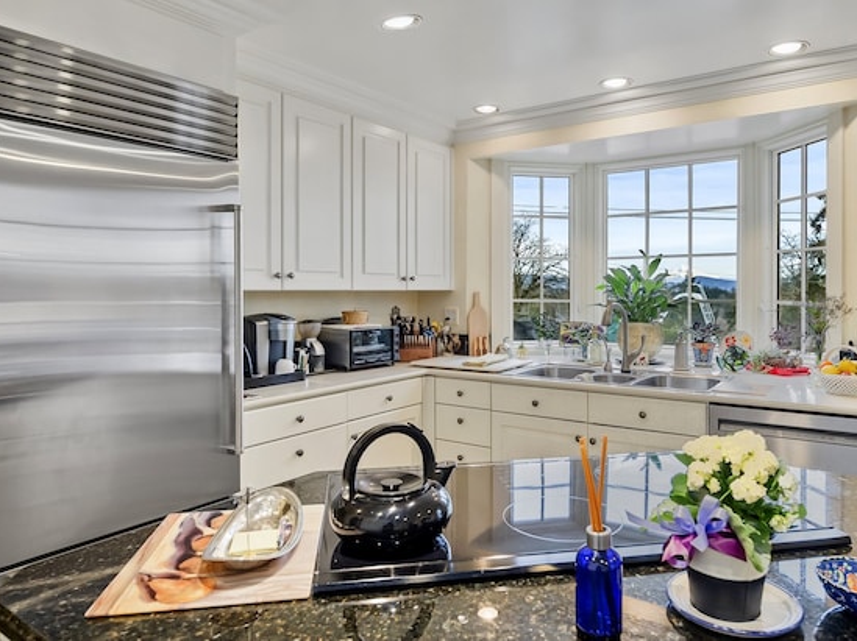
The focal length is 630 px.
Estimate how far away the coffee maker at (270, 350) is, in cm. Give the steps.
Opposite edges: (270, 313), (270, 384)
True span: about 32.9 cm
Span in pixels = 384 - 313 = 71 px
Depth = focal length * true span / span in pixels = 630 * 32.9 / 71 = 291.9 cm
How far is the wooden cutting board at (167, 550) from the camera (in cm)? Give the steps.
Opposite edges: (86, 609), (312, 588)
True span: about 34.1 cm
Span in pixels = sqrt((312 - 86)^2 + (609 - 588)^2) = 227 px
Depth = focal length * true span / span in pixels = 630 * 34.1 / 227 = 94.6 cm
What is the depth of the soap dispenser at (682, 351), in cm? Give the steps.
Opposite edges: (681, 331), (681, 371)
True span: about 21.6 cm
Span in pixels = 371 - 331 = 40 px
Depth = focal length * true span / span in pixels = 630 * 21.6 / 40 = 340.2 cm
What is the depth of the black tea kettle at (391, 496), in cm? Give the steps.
Opposite edges: (390, 423), (390, 556)
True span: about 21.9 cm
Span in pixels = 556 - 423 = 133 px
Depth = focal length * true span / span in pixels = 630 * 21.9 / 133 = 103.7 cm
